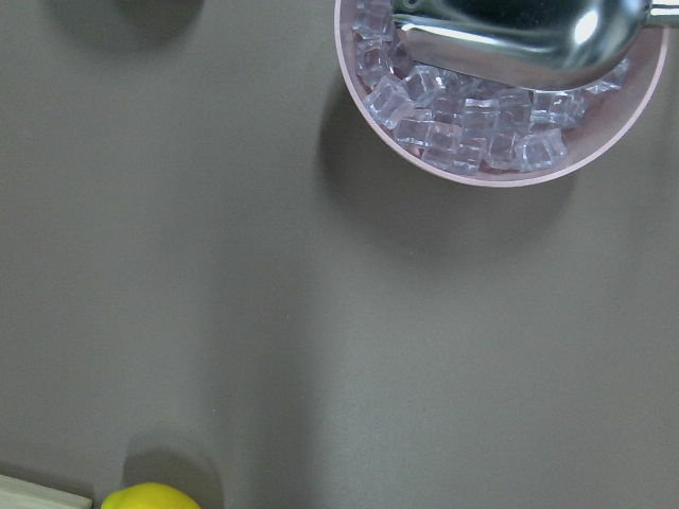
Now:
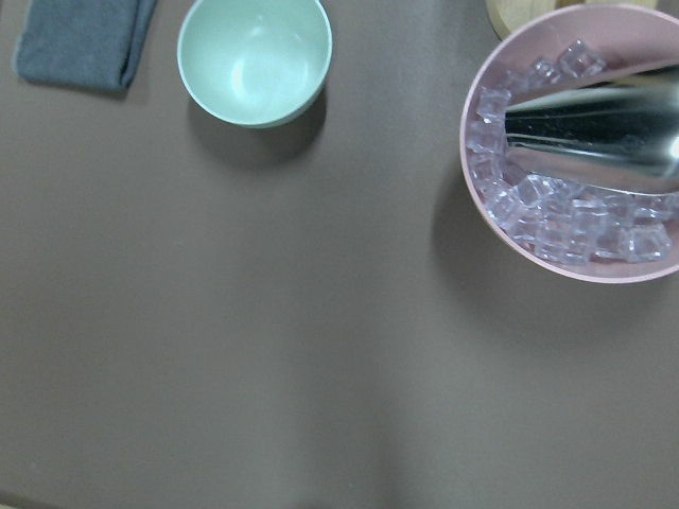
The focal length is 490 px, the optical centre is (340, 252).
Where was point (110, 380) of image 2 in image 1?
out of view
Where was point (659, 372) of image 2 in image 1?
[550, 299]
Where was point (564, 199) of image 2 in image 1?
[456, 97]
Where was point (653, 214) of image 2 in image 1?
[551, 119]
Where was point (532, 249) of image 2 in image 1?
[420, 155]
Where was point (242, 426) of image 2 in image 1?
[98, 346]
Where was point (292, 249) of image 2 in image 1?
[160, 149]
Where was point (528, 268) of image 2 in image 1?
[422, 182]
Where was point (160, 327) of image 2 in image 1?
[5, 232]
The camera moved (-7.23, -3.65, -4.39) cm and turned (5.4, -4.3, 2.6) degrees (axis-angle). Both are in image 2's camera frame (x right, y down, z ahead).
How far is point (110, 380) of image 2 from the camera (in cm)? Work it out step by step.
In image 1: out of view, so can't triangulate
Depth by eye ≈ 46.2 cm
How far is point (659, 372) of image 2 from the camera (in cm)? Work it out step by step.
In image 1: (550, 299)
Lens distortion: small
Without the rotation = (550, 299) rotated by (-5.4, 4.3, -2.6) degrees = (601, 338)
Disparity in x = 601 - 659 = -58 px
Pixels from centre = 601 - 340 = 261 px
Depth = (focal length · move right - pixels from centre · move ahead) / disparity = (490 · (-7.23) - 261 · (-4.39)) / (-58) = (-3542.7 - (-1145.79)) / (-58) = -2396.91 / (-58) = 41.3 cm
